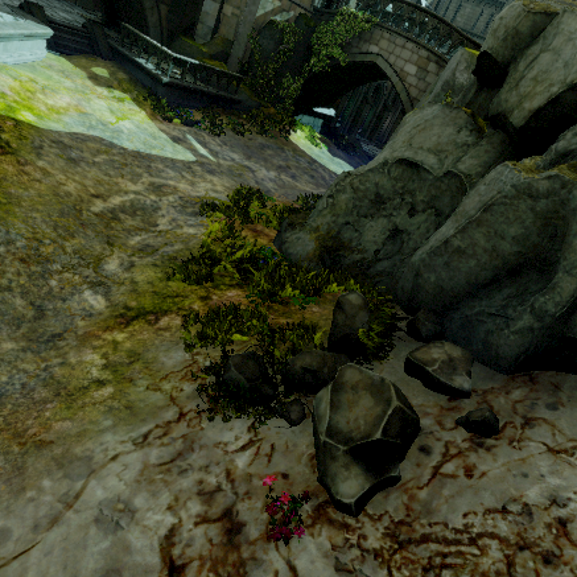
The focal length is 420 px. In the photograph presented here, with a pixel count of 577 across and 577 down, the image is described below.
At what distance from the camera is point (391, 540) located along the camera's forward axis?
3.73 m

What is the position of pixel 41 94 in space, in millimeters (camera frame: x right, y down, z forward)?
(-7174, -5742, 12567)

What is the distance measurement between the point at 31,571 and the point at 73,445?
1177 mm

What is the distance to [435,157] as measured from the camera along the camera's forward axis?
26.1 feet

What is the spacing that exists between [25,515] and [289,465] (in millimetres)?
2354

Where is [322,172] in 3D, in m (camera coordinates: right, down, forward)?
(1.62, -5.37, 18.82)

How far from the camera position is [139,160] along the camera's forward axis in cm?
1212

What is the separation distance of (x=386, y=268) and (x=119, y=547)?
5754 mm

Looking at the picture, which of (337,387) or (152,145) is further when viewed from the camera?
(152,145)

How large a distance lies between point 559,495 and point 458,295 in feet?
8.91

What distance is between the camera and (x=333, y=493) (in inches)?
156

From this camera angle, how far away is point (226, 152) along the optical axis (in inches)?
619

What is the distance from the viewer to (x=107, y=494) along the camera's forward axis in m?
4.30

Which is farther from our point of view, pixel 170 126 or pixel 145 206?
pixel 170 126

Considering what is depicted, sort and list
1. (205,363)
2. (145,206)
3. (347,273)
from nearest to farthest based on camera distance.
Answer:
(205,363)
(347,273)
(145,206)

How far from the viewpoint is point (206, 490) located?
429 centimetres

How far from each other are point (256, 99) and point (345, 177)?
12.6 meters

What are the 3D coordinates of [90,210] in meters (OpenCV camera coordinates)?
(-4.18, -1.71, 9.29)

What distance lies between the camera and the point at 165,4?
709 inches

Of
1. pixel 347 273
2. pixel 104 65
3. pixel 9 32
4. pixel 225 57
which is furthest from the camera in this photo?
pixel 225 57

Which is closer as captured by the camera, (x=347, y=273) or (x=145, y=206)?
(x=347, y=273)

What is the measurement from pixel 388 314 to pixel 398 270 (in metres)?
1.97

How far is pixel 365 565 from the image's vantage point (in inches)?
142
